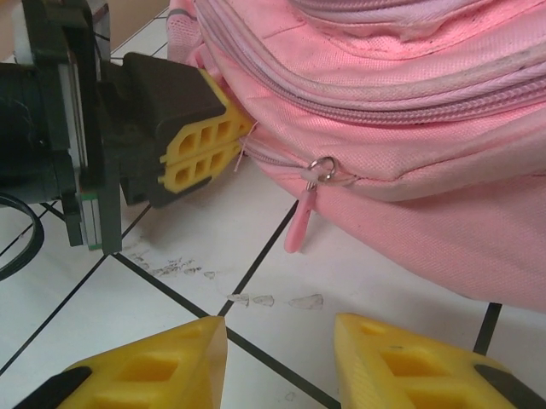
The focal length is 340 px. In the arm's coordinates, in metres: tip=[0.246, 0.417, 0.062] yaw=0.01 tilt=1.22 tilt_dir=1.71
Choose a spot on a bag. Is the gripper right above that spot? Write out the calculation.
Bag: at (414, 98)
Spot straight below the gripper: (324, 380)
Offset right in the picture ≈ 0.053 m
Offset up in the picture ≈ 0.055 m
Picture right, in the arm's axes = (cos(yaw), sin(yaw)) = (cos(0.01), sin(0.01)) = (1.000, 0.010)
Picture up, in the arm's axes = (-sin(yaw), cos(yaw)) = (-0.010, 1.000)
Move = offset right · picture right + offset up · picture up = 0.053 · (1.000, 0.010) + 0.055 · (-0.010, 1.000) = (0.052, 0.056) m
Target = tip + move = (0.246, 0.417) + (0.052, 0.056) = (0.298, 0.473) m
Distance to move = √(0.052² + 0.056²) = 0.076 m
Lined up (within 0.02 m)? 0.076 ≥ 0.02, so no
